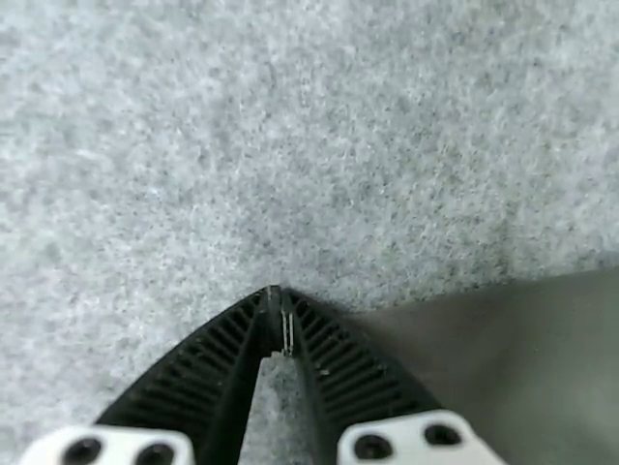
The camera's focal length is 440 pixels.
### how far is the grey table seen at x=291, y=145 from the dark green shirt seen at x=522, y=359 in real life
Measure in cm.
roughly 9.6 centimetres

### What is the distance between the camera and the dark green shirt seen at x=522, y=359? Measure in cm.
Approximately 13.6 centimetres.

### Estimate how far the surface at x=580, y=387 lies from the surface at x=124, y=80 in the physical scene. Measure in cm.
Around 16.2 centimetres, point to point.

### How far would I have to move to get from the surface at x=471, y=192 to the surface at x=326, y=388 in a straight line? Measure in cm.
7.5 centimetres or so.

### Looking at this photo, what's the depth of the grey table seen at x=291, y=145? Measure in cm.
Its depth is about 12.1 centimetres.

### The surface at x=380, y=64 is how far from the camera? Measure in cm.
Around 12.0 centimetres.

